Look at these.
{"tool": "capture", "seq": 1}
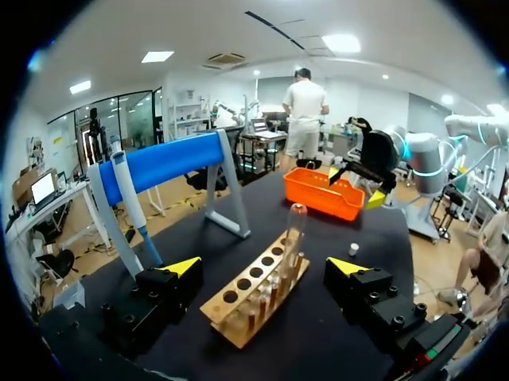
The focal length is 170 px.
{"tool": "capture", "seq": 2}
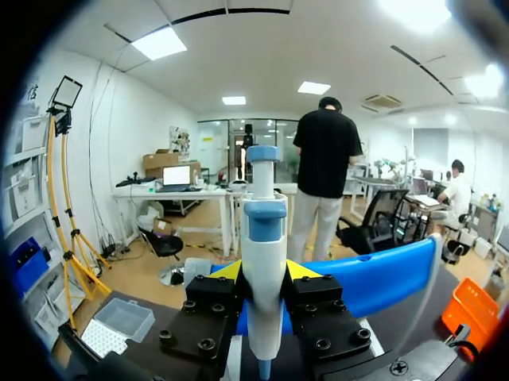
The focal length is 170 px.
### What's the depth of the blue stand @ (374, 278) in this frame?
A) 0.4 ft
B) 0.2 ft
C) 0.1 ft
A

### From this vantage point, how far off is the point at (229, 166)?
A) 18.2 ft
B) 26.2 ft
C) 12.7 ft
A

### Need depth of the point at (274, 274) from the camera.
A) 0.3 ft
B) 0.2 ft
A

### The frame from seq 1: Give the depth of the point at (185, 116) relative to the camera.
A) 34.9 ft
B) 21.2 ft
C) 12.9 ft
C

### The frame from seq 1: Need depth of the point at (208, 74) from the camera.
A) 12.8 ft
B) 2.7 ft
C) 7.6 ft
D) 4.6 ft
A

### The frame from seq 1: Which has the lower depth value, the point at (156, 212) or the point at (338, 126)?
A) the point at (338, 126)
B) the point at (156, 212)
B

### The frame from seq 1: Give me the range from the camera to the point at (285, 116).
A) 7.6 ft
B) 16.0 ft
B

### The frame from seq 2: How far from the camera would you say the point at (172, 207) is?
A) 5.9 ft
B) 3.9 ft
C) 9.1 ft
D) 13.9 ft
C

